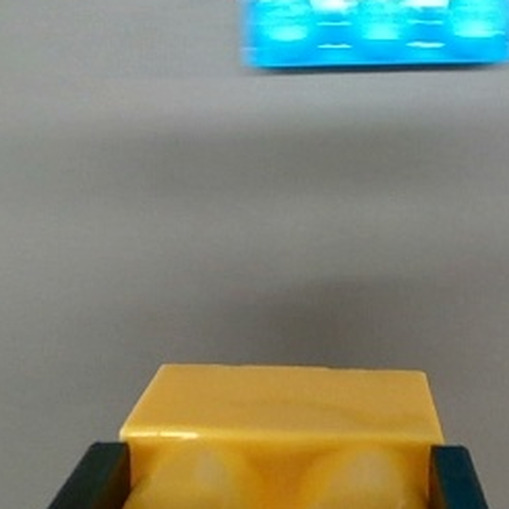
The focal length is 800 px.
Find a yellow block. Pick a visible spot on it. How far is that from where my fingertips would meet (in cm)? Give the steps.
Where the fingertips would meet: pixel (278, 484), depth ≈ 16.4 cm
Yellow block: pixel (270, 470), depth ≈ 15.0 cm
Forward = object depth − fingertip depth = 15.0 − 16.4 = -1.4 cm
Right of the fingertips ≈ -0.1 cm
Down from the fingertips ≈ -0.8 cm
Straight-line distance = √(forward² + right² + down²) = √((-1.4)² + (-0.1)² + (-0.8)²) = 1.6 cm
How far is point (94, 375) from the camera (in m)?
0.349
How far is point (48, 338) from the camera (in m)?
0.347
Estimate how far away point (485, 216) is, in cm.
33.6
